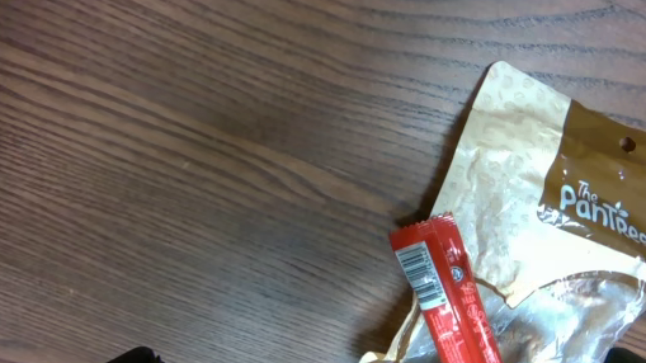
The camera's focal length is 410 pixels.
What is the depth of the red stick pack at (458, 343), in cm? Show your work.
Physical size ~ 2.8 cm
Opposite edges: (438, 352), (491, 330)
Size in the image = sqrt((491 - 438)**2 + (352 - 330)**2) = 57 px
Depth = focal length * physical size / size in the image = 410 * 2.8 / 57 = 20.1 cm
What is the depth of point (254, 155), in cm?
20.9
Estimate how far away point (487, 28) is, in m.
0.19
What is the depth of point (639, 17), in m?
0.19
